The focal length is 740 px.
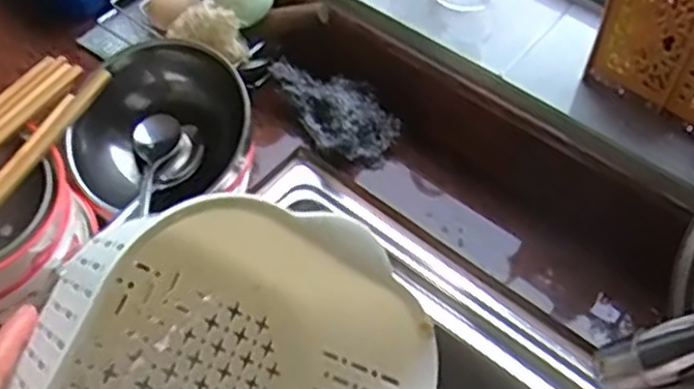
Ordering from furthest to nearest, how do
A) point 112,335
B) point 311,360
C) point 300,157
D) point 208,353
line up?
point 300,157, point 311,360, point 208,353, point 112,335

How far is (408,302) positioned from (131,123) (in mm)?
269

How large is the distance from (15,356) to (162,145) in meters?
0.243

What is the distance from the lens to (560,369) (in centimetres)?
53.7

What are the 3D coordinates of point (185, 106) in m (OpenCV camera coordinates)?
(-0.121, -0.067, 0.555)

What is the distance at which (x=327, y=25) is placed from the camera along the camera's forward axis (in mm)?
642

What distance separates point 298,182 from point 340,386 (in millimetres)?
209

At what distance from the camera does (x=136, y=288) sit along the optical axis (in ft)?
1.349

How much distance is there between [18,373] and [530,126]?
0.390 m

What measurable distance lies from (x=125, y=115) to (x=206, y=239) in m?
0.173

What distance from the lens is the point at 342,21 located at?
644 millimetres

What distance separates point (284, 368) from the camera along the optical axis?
48.8cm

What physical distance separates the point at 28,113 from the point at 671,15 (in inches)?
16.57

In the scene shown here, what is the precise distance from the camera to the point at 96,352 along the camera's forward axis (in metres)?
0.392

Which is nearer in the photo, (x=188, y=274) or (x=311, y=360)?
(x=188, y=274)

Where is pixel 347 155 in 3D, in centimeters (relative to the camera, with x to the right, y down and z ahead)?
(0.0, -3.2, 61.1)

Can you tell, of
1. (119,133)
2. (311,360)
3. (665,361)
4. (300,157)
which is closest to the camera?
(665,361)

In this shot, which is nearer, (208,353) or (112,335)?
(112,335)

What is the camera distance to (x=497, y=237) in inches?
33.02

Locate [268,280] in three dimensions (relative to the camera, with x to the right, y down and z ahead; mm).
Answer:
(-49, 54, 457)

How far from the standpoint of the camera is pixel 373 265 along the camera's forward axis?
40.0 cm

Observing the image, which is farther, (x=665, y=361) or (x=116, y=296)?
(x=116, y=296)

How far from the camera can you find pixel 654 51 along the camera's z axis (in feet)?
1.663
